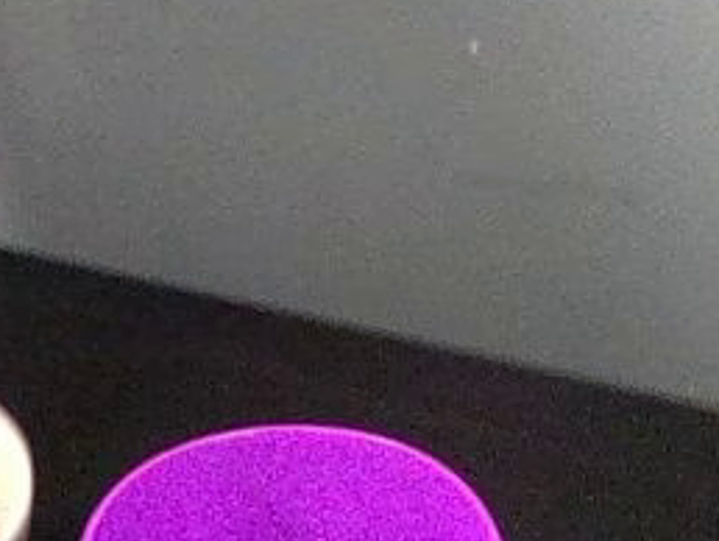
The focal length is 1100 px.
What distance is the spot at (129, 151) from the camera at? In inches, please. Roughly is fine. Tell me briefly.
The distance between the lens and the spot at (129, 151) is 35in.
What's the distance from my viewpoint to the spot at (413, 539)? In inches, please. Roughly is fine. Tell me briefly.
The camera sees the spot at (413, 539) at a depth of 6in.
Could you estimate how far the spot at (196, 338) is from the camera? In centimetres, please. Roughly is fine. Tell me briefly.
The spot at (196, 338) sits 45cm from the camera.
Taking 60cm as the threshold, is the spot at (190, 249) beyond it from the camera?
Yes
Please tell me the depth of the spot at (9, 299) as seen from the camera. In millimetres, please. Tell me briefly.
Looking through the camera, the spot at (9, 299) is about 493mm away.
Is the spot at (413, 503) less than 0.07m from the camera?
No
